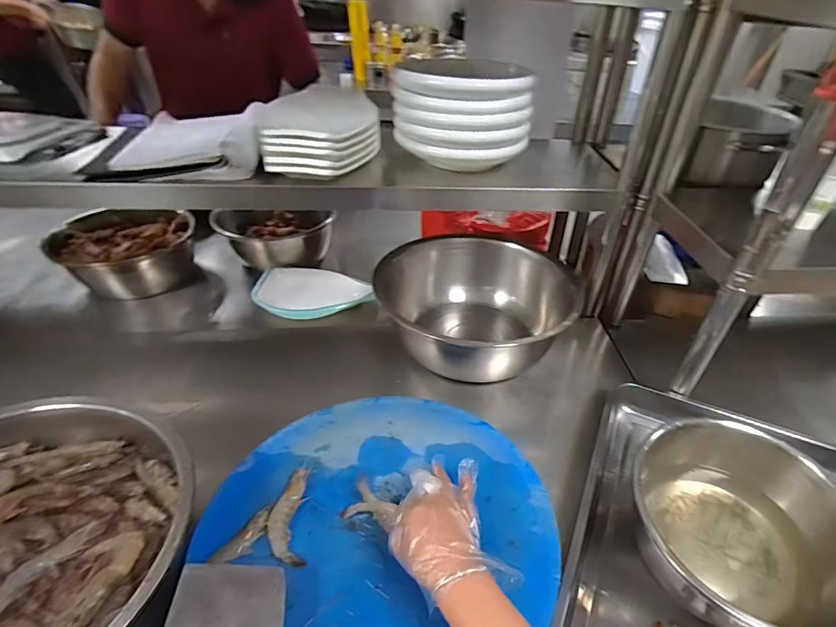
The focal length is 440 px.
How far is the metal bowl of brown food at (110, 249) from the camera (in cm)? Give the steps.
Edges: (44, 255), (195, 255)
Physical span ≈ 34.0 cm
Apparent span = 195 - 44 = 151 px
Depth = focal length × physical span / apparent span = 440 × 34.0 / 151 = 99.1 cm
